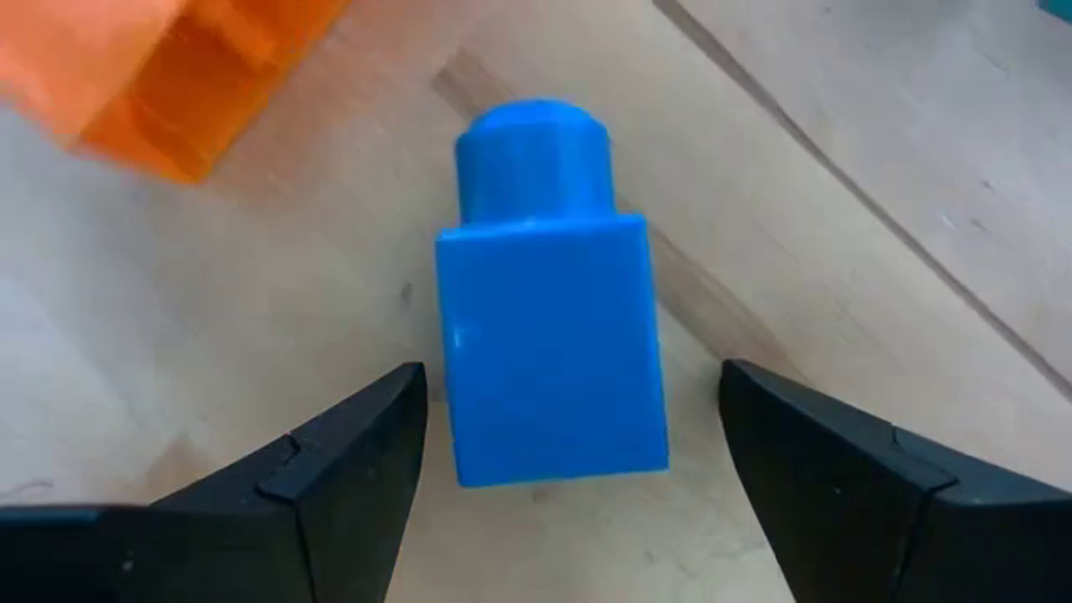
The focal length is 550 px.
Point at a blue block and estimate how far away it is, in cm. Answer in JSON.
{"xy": [545, 258], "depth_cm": 8.0}
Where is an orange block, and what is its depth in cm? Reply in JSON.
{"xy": [146, 76], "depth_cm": 8.4}
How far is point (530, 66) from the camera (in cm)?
11.1
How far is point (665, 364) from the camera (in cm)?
11.1
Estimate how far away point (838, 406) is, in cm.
8.2
